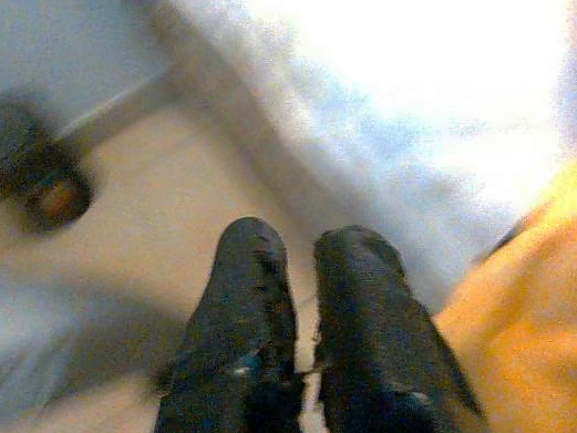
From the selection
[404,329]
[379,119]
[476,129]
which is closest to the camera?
[404,329]

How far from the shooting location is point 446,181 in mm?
268

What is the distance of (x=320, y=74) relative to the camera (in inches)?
13.66

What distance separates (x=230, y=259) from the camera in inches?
3.14

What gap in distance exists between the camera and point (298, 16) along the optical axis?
37.1 centimetres

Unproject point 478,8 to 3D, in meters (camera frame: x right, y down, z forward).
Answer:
(0.110, -0.121, 0.263)

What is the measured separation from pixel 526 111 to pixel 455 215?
0.221 ft

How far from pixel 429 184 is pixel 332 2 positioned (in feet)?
0.533

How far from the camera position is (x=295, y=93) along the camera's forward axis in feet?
1.240

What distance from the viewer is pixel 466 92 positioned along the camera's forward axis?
0.840ft

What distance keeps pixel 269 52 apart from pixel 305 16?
0.058 metres

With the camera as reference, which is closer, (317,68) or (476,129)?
(476,129)

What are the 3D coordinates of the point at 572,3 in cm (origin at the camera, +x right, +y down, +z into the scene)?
(14.8, -11.1, 23.9)

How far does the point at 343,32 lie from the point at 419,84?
0.083 metres

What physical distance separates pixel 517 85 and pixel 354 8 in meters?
0.136

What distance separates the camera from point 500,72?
247 mm

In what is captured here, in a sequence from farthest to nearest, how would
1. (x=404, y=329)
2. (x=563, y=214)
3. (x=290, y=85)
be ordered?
(x=290, y=85), (x=563, y=214), (x=404, y=329)

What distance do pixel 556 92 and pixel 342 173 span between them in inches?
6.18

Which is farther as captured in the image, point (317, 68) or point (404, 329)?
point (317, 68)

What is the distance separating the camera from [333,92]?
13.23 inches

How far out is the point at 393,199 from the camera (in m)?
0.309

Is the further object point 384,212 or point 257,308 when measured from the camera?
point 384,212

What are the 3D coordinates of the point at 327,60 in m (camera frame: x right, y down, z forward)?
(0.029, -0.119, 0.340)
